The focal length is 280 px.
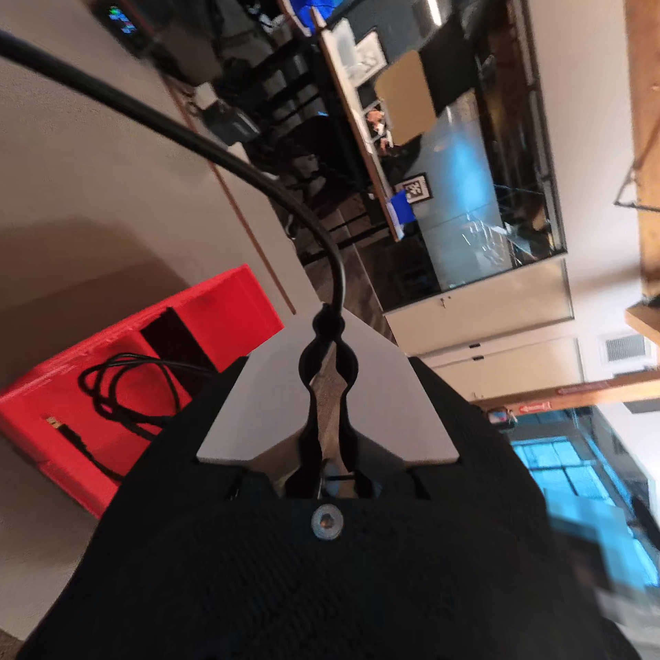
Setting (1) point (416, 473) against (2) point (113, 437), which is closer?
(1) point (416, 473)

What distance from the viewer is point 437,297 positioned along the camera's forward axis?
13.342ft

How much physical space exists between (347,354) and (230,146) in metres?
0.760

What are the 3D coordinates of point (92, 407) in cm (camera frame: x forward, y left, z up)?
(29.0, 24.9, -8.1)

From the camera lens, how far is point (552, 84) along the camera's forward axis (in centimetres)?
276.3

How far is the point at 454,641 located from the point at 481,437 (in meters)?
0.041

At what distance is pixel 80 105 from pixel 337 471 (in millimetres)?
2025

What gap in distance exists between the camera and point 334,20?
129.7 cm

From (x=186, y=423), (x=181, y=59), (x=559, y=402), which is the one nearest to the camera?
(x=186, y=423)

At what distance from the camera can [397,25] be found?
2899mm

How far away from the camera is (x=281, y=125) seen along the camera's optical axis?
2710 millimetres

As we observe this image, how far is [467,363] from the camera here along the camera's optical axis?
4.502 meters

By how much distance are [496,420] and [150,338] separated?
142.61 inches

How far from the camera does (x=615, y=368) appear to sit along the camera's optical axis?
390.4 centimetres

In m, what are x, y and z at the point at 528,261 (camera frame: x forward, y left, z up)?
(3.626, -2.600, 0.898)

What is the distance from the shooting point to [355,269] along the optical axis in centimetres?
381.9

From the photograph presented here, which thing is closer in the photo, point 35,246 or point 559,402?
point 35,246
